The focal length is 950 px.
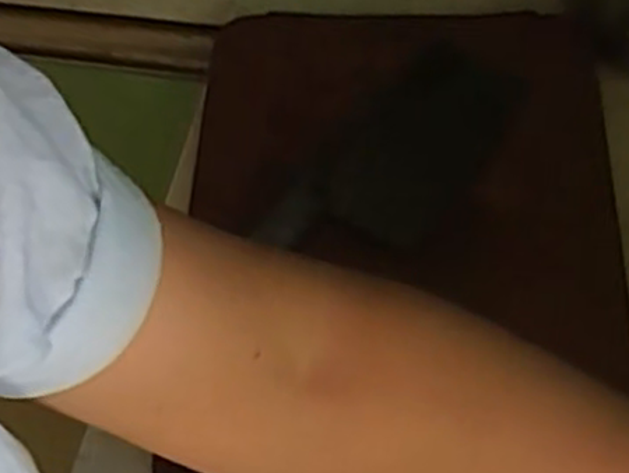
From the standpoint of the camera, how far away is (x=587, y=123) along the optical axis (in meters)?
0.686

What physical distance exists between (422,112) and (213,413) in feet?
1.404

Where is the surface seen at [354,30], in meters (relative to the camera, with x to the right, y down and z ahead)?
(0.029, -0.152, 0.727)

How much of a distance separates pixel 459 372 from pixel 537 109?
0.424 m

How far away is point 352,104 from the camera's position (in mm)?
683

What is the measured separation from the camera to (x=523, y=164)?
672mm

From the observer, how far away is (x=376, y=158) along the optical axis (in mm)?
666

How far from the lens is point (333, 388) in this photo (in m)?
0.300

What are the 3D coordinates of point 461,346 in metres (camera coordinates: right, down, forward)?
(0.047, 0.036, 0.306)

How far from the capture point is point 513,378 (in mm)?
307

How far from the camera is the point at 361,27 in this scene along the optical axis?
72.6cm

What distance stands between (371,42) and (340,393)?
0.457 m

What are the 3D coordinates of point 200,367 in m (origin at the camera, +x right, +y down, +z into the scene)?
(-0.034, 0.039, 0.278)

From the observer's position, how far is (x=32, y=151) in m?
0.226

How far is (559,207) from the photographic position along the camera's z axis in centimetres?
66.0
